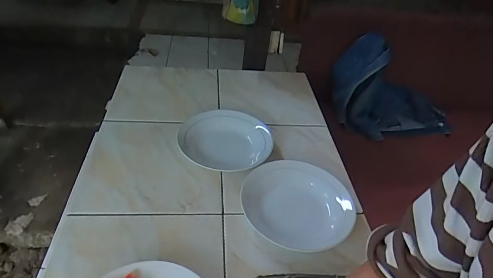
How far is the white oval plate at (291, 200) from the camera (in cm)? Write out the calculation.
Edges: (241, 206), (355, 206)
True span: about 23.0 cm
Apparent span = 355 - 241 = 114 px
Focal length: about 350 px
Depth = focal length * true span / apparent span = 350 * 23.0 / 114 = 70.6 cm
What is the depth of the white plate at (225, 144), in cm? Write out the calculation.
Edges: (177, 140), (273, 140)
True span: about 23.2 cm
Apparent span = 273 - 177 = 96 px
Depth = focal length * true span / apparent span = 350 * 23.2 / 96 = 84.6 cm
